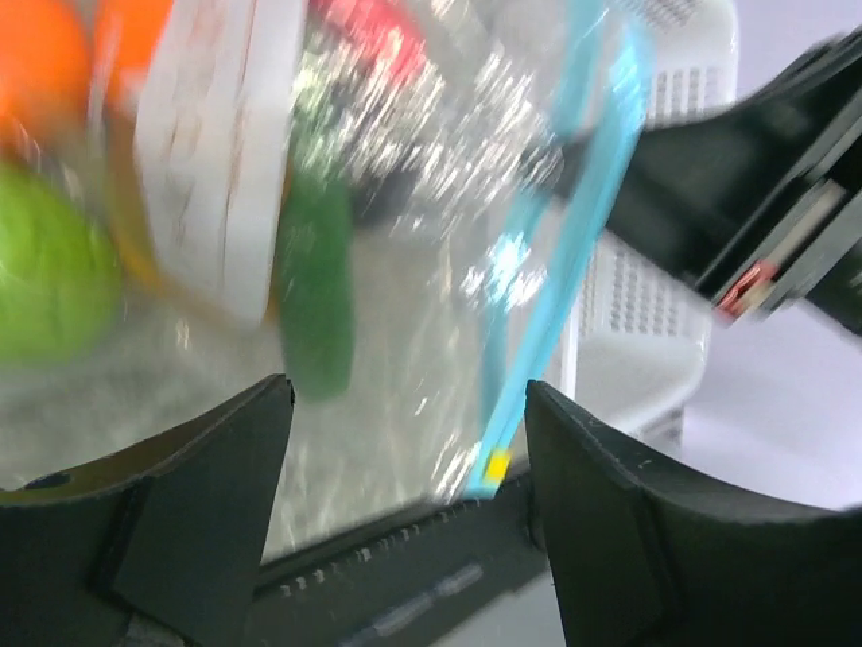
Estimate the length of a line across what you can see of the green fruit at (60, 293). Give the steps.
Actual size: about 5.7 cm
Endpoints: (60, 194), (60, 359)
Apparent size = 359 - 194 = 165 px
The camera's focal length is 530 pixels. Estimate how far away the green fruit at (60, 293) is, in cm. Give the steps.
Distance from the camera = focal length * actual size / apparent size = 530 * 5.7 / 165 = 18.3 cm
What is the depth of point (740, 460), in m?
0.733
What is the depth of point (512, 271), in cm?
20.4
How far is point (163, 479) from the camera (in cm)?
7.9
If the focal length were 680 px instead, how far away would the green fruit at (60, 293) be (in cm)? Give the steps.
Distance from the camera = focal length * actual size / apparent size = 680 * 5.7 / 165 = 23.5 cm
